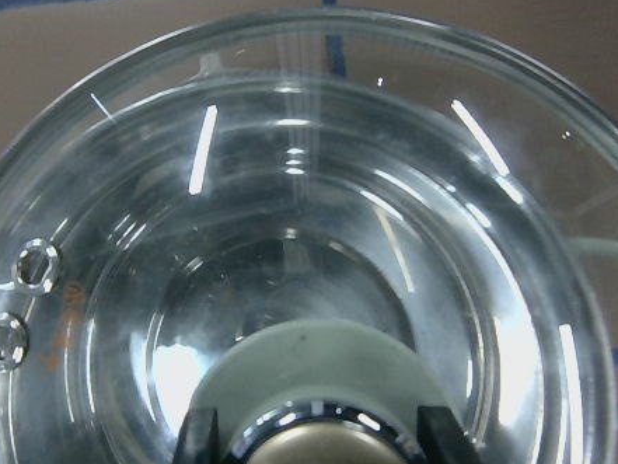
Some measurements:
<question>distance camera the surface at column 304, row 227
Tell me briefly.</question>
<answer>Roughly 0.28 metres from the viewpoint.</answer>
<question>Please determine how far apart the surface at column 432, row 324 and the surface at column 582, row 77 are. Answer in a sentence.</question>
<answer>It comes to 0.18 metres.</answer>
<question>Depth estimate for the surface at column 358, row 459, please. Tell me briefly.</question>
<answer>About 0.14 metres from the camera.</answer>
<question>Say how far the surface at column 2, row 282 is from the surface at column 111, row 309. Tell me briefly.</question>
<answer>Around 0.05 metres, point to point.</answer>
